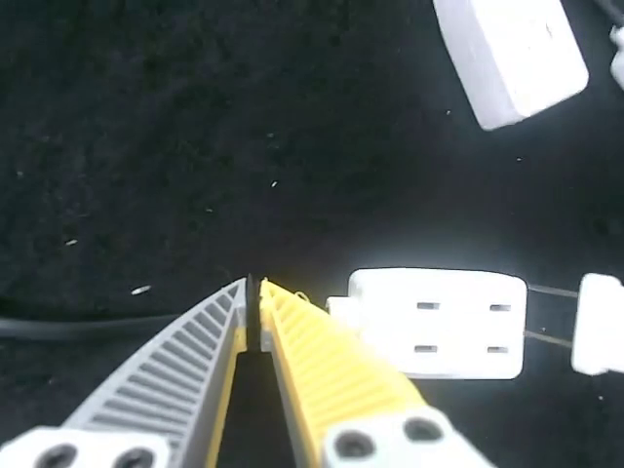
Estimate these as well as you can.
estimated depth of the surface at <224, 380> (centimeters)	10
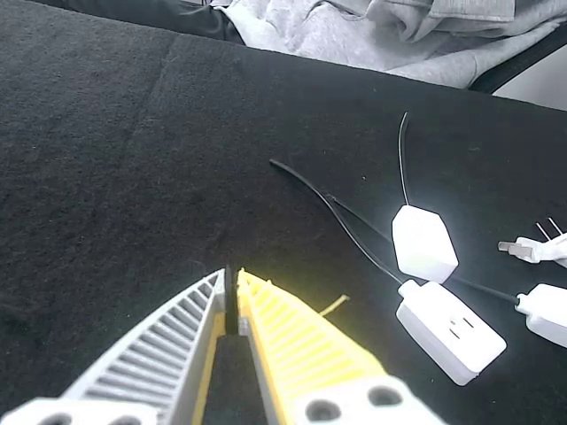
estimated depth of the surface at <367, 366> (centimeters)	9
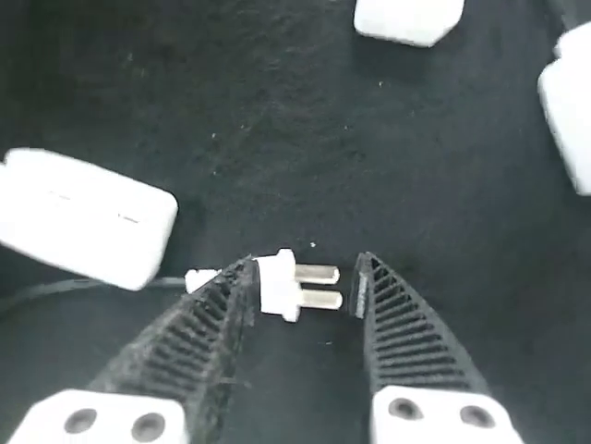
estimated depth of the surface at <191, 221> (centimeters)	14
